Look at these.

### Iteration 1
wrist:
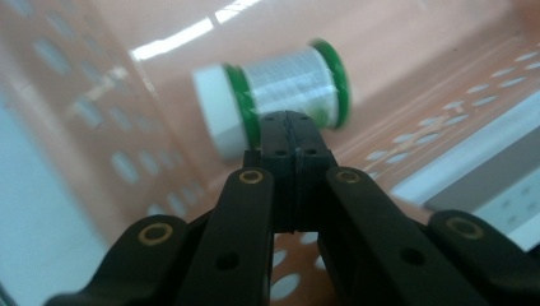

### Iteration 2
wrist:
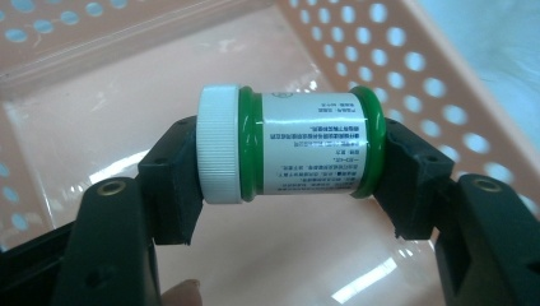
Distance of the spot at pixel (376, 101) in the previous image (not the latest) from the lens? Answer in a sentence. The depth is 5.8 inches.
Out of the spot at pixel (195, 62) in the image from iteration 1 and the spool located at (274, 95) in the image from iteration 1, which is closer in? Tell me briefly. the spool located at (274, 95) in the image from iteration 1
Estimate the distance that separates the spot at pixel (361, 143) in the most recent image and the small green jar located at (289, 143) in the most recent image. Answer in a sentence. It comes to 0.8 inches.
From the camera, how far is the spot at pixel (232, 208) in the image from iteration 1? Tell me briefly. Somewhere near 2.5 inches.
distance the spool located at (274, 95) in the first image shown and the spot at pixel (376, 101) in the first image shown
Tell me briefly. Around 2.6 inches.
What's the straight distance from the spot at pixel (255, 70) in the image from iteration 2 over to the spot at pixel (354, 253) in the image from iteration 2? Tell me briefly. 5.4 inches or so.
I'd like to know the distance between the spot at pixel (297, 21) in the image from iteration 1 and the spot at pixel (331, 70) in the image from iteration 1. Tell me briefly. 1.5 inches or so.
